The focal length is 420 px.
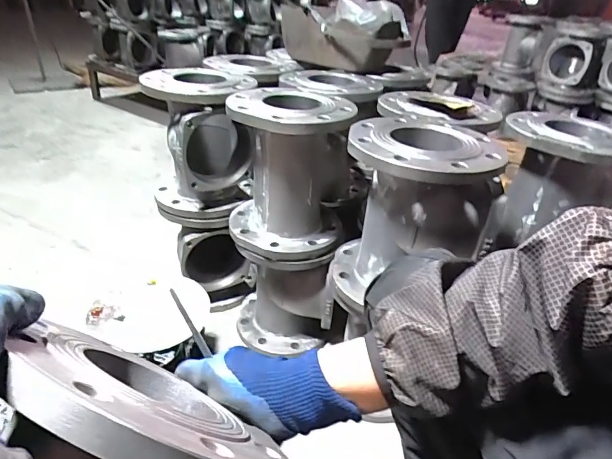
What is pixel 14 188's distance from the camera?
1.390 m

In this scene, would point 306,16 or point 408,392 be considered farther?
point 306,16

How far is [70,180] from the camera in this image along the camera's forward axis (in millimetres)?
1490

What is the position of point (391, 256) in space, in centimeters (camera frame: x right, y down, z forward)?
(12.8, 4.0, 63.2)

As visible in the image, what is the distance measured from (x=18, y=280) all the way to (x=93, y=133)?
102.1cm

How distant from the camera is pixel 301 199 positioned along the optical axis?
75.2 cm

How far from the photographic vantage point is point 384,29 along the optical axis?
894 millimetres

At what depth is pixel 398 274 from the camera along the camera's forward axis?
420 mm

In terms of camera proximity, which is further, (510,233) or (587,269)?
(510,233)

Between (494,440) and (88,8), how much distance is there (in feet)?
7.171

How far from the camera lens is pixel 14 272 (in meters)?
1.039

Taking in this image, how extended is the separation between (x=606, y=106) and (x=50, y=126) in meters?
2.232

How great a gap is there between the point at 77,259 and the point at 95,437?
3.472 feet

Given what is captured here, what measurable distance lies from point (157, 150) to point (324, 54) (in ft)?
3.351

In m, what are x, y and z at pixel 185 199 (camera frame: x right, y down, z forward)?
(-0.249, -0.063, 0.867)

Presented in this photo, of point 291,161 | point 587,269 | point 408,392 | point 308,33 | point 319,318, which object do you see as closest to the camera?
point 587,269

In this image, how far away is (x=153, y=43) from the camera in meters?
1.951

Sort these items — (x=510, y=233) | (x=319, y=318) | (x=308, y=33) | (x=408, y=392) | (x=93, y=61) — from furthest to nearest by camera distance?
(x=93, y=61) > (x=308, y=33) > (x=319, y=318) > (x=510, y=233) > (x=408, y=392)

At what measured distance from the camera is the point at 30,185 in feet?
4.698

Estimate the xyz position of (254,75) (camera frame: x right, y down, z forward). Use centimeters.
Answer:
(-11.1, -33.0, 89.6)

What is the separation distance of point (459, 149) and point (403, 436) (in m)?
0.357

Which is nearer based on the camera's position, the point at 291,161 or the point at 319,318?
the point at 291,161

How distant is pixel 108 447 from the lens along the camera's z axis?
0.179 meters
